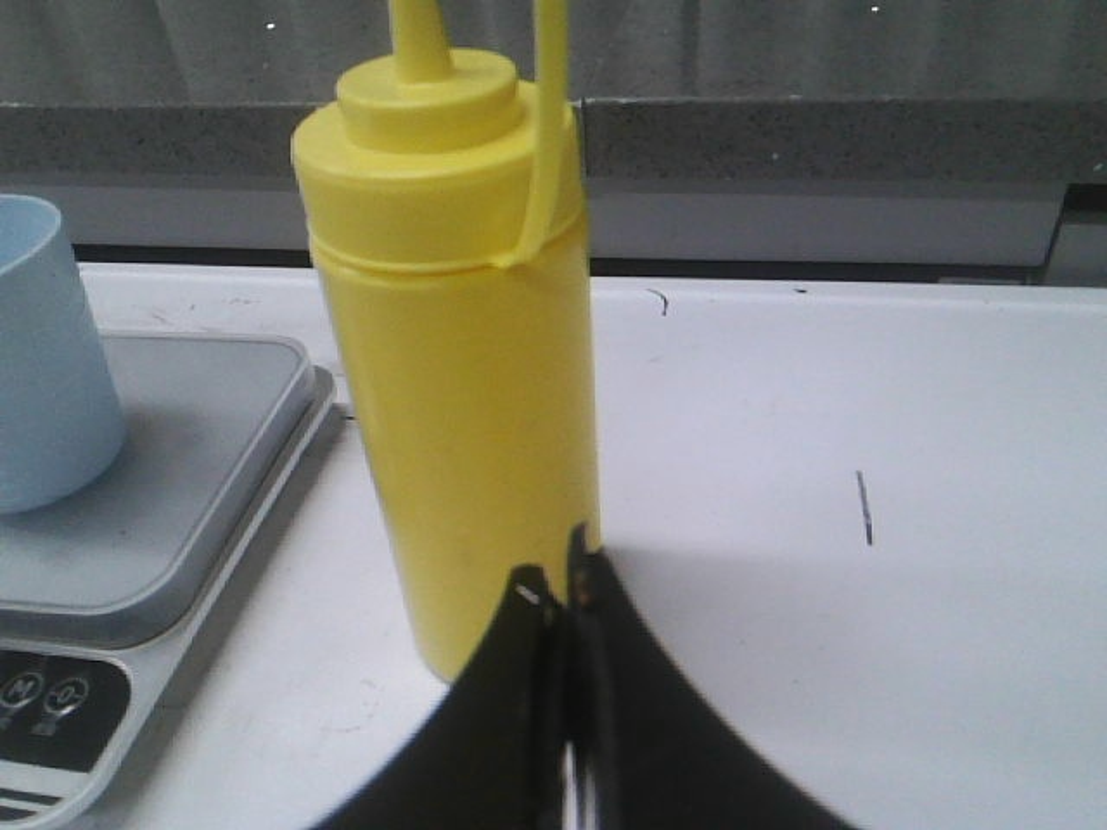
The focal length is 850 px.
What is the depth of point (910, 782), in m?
0.23
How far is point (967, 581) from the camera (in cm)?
28.1
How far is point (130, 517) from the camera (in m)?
0.28
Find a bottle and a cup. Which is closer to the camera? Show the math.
Bottle: pixel (440, 168), depth ≈ 15.6 cm
Cup: pixel (63, 431), depth ≈ 26.4 cm
Compare the depths: 15.6 < 26.4
Answer: bottle
